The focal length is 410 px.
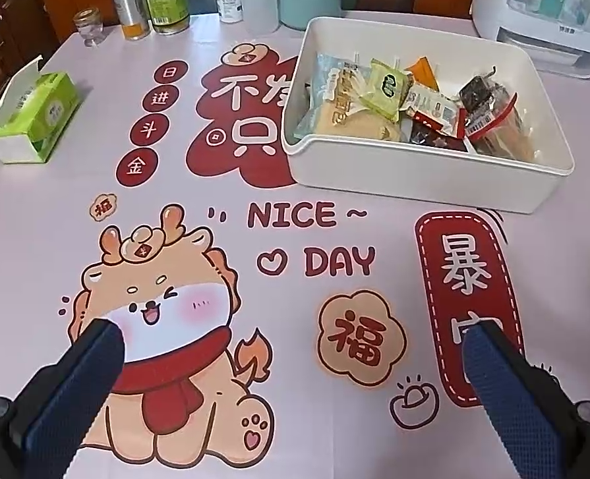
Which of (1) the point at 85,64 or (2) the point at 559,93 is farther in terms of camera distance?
(1) the point at 85,64

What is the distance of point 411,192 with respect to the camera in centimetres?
41.5

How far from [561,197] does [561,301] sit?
0.147 metres

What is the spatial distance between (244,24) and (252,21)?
0.020m

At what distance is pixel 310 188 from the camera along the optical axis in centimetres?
44.0

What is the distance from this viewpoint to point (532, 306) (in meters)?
0.356

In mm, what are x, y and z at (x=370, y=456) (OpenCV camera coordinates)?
(61, 179, 295)

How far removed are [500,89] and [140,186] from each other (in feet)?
1.467

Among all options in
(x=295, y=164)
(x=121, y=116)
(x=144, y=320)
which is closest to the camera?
(x=144, y=320)

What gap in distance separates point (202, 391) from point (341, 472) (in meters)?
0.135

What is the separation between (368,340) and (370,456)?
104 mm

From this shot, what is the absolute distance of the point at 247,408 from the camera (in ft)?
1.048

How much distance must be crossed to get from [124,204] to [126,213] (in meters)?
0.015

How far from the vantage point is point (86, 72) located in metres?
0.589

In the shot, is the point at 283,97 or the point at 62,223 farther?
the point at 283,97

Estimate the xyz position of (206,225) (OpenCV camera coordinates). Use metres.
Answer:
(-0.092, -0.015, 0.418)

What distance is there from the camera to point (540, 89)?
41.5 centimetres

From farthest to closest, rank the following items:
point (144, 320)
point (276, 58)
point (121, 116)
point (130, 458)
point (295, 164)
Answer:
point (276, 58)
point (121, 116)
point (295, 164)
point (144, 320)
point (130, 458)

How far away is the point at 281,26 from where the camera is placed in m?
0.633

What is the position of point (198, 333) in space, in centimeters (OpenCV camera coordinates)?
(-8.7, 8.6, 35.5)

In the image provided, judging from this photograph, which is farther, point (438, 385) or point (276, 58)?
point (276, 58)

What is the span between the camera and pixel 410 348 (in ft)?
1.127

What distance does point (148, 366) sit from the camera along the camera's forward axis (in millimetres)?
338
